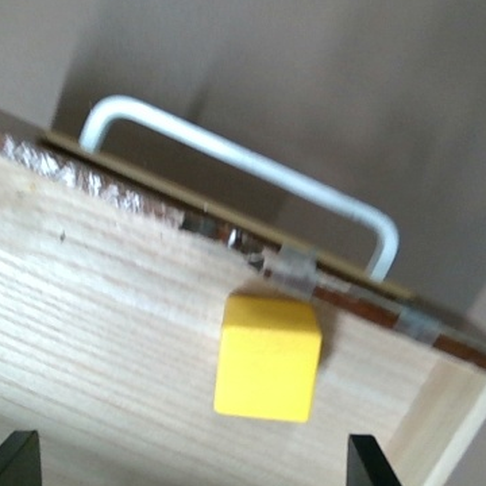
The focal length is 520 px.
(1) If the robot turned its wrist camera as little as possible so that the handle just slipped out of view, would it turn right or left?
Solution: right
(2) Is it untrue that the yellow block seen at column 270, row 335 is not right of the handle?
Solution: yes
(3) Working up from the photo's lower edge, would the handle be met later than the yellow block seen at column 270, row 335?
Solution: yes
